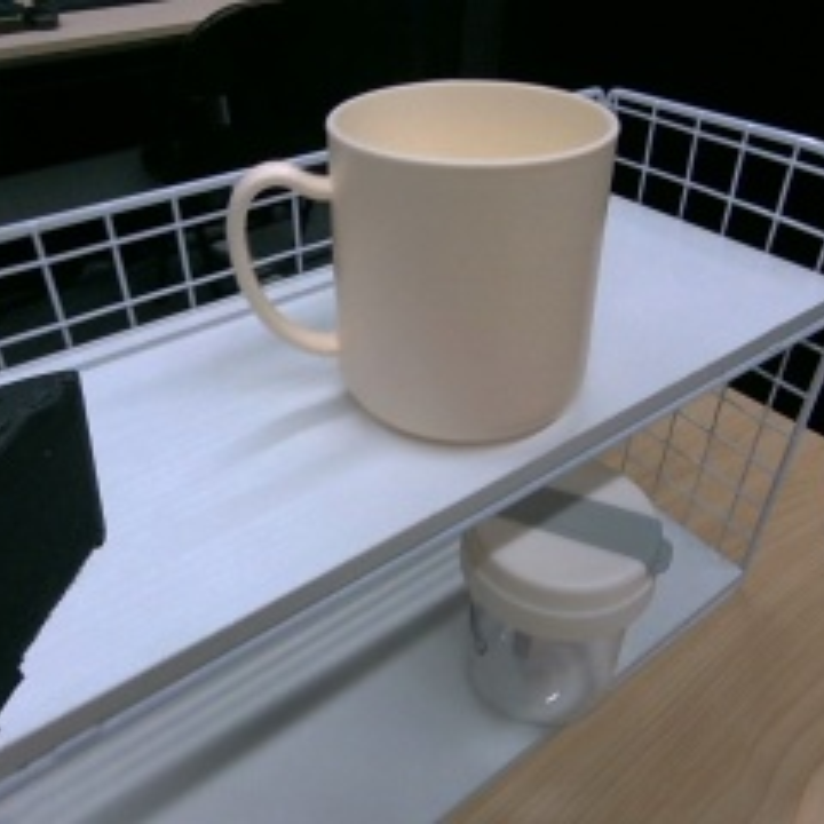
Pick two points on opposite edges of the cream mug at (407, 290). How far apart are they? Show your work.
Physical size ≈ 11.7 cm
Edge pixels: (389, 426), (437, 79)
Apparent size = √((437 - 389)² + (426 - 79)²) = 350 px
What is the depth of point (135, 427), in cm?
24.6
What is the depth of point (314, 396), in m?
0.258
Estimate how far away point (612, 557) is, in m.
0.291
